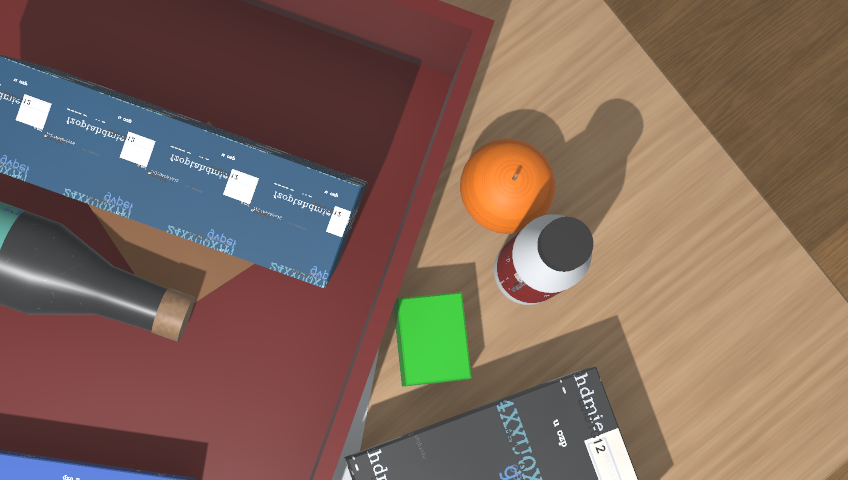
In this image, the block at 432,339 is behind the box at 174,172 by roughly 12.2 cm.
In this image, the surface at 653,96 is behind the surface at 107,123 by roughly 19.8 cm.
In this image, the surface at 356,231 is behind the surface at 349,386 by roughly 13.0 cm.
In this image, the surface at 69,67 is behind the bottle at 544,259 by roughly 12.8 cm.
